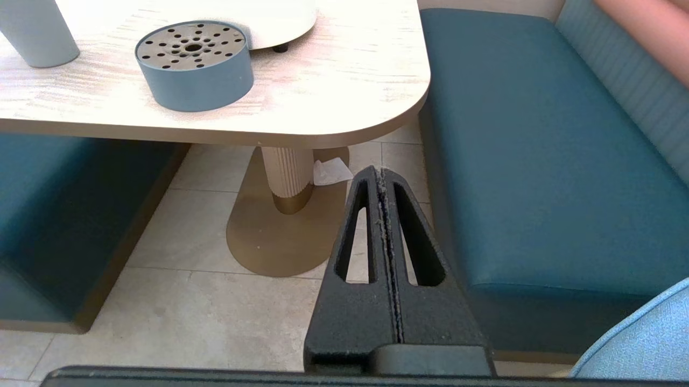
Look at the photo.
### quick check: the spot at x=659, y=238 or the spot at x=285, y=353 closer to cam?
spot at x=659, y=238

### How long would a straight line from the spot at x=74, y=106 to the spot at x=265, y=237 be (cm)? No need to be exact. Leave out the unit.
81

### Which is at less depth: the spot at x=646, y=162 or the spot at x=140, y=291?
spot at x=646, y=162

